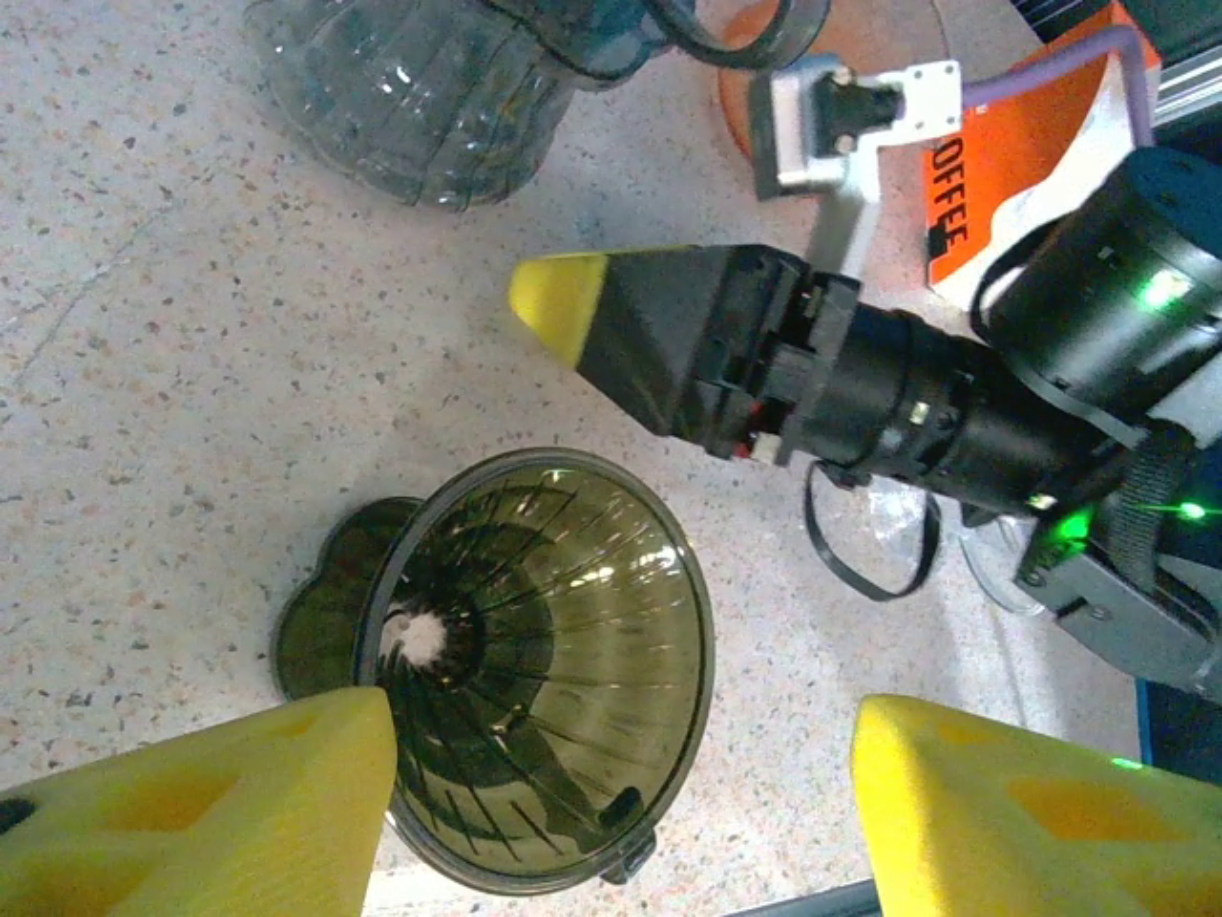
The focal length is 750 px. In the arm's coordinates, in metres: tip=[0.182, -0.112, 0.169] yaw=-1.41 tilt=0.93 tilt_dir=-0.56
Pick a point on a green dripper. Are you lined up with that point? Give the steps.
Green dripper: at (556, 631)
Going straight down, the gripper lands at: (267, 649)
Error right in the picture ≈ 0.078 m
Error up in the picture ≈ 0.005 m
Picture right, in the arm's axes = (cos(yaw), sin(yaw)) = (cos(-1.41), sin(-1.41)) = (0.160, -0.987)
Picture up, in the arm's axes = (-sin(yaw), cos(yaw)) = (0.987, 0.160)
Move = error right * picture right + error up * picture up = 0.078 * (0.160, -0.987) + 0.005 * (0.987, 0.160) = (0.017, -0.076) m
Target = tip + move = (0.182, -0.112) + (0.017, -0.076) = (0.199, -0.188) m
Length of the move = sqrt(0.017^2 + (-0.076)^2) = 0.078 m
Lined up (within 0.02 m)? 0.078 >= 0.02, so no
